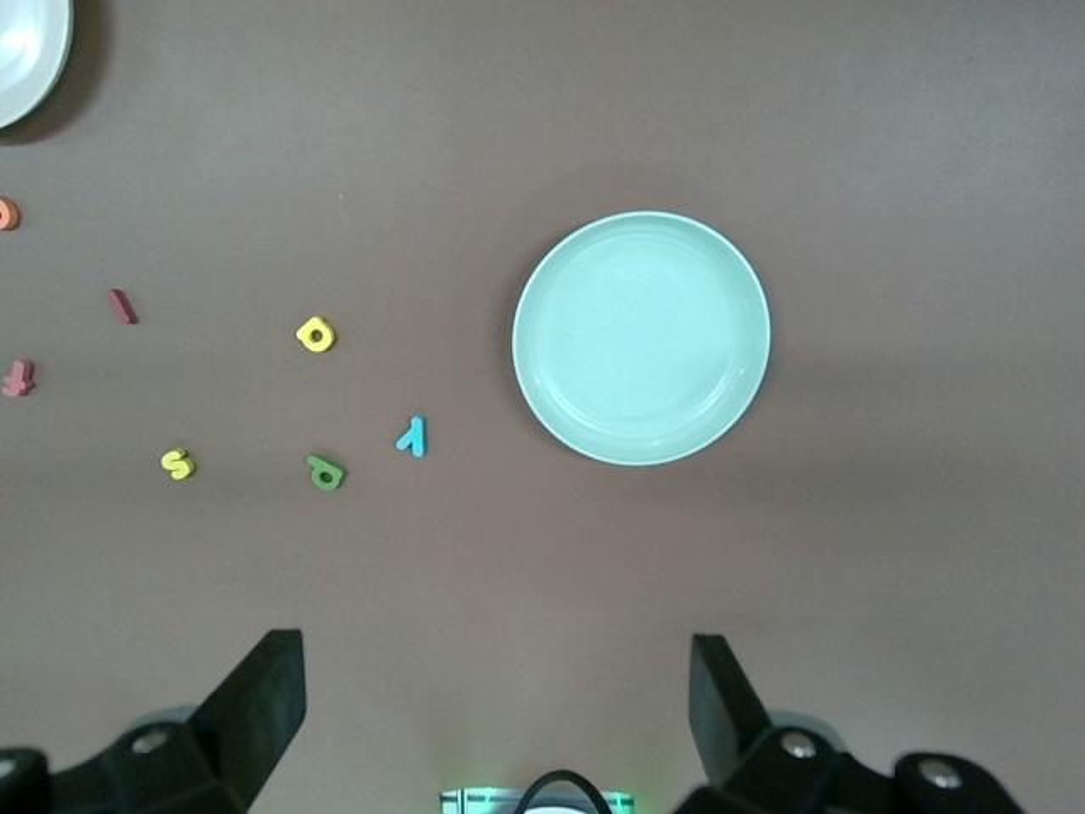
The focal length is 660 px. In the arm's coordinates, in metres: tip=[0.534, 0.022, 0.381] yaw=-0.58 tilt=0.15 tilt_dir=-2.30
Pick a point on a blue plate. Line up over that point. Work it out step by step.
Blue plate: pixel (641, 314)
Going straight down, the gripper lands at: (538, 364)
Error right in the image ≈ 0.083 m
Error up in the image ≈ 0.038 m
Image right, in the arm's axes = (cos(yaw), sin(yaw)) = (cos(-0.58), sin(-0.58)) = (0.836, -0.548)
Image up, in the arm's axes = (-sin(yaw), cos(yaw)) = (0.548, 0.836)
Move = error right × image right + error up × image up = 0.083 × (0.836, -0.548) + 0.038 × (0.548, 0.836) = (0.090, -0.014) m
Goal = tip + move = (0.534, 0.022) + (0.090, -0.014) = (0.624, 0.008) m
Length of the move = √(0.090² + (-0.014)²) = 0.091 m
Lined up to begin with (within 0.02 m)? 0.091 ≥ 0.02, so no
